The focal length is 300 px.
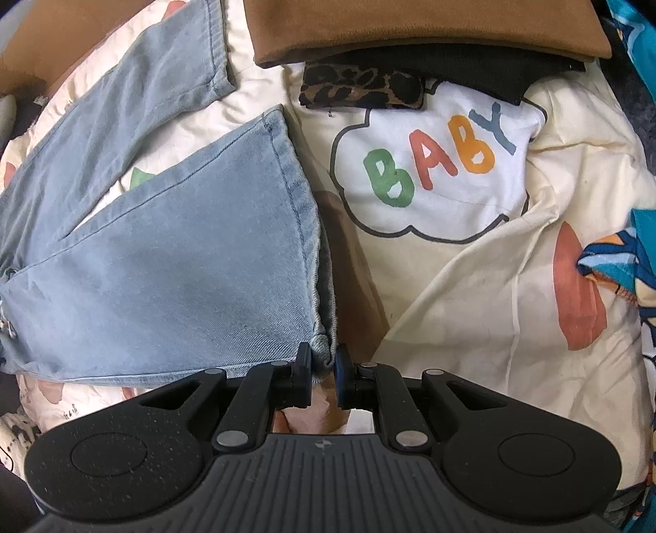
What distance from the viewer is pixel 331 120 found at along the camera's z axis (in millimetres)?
218

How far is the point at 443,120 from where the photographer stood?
19.5 cm

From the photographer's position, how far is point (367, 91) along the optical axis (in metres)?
0.193

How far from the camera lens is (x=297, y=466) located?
0.048 meters

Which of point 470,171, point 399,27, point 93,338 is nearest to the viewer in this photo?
point 399,27

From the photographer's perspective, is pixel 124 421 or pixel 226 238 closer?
pixel 124 421

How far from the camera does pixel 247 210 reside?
0.205 m

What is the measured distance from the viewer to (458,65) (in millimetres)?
162

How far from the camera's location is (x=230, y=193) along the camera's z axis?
209mm

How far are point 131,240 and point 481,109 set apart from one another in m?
0.320

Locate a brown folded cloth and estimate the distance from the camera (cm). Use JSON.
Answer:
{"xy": [427, 29], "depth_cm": 13.8}

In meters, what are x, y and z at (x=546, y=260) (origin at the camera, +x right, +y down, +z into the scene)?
(0.159, -0.009, 0.177)

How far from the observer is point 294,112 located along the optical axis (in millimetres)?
226

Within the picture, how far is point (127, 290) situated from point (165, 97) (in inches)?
8.52

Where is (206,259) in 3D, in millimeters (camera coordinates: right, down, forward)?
(-89, -10, 216)

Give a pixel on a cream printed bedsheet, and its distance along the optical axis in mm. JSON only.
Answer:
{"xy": [472, 286], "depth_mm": 197}

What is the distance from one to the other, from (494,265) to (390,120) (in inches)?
5.14

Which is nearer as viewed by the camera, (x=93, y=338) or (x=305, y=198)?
(x=305, y=198)

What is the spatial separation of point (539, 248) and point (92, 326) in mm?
429
